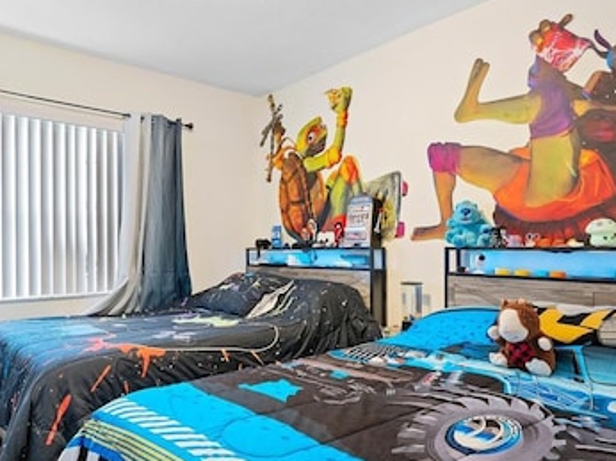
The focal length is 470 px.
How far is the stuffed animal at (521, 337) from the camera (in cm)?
176.4
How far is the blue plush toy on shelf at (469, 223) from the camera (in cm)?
253.5
